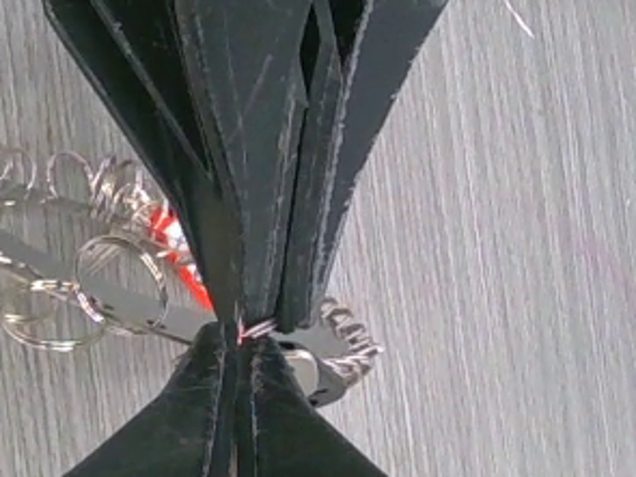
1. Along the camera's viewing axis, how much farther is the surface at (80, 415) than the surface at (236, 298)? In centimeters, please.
14.0
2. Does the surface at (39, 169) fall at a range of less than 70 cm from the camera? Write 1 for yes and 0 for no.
1
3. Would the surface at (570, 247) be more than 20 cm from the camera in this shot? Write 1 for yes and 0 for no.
1
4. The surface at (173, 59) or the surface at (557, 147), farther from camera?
surface at (557, 147)
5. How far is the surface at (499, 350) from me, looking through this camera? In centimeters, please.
39.1
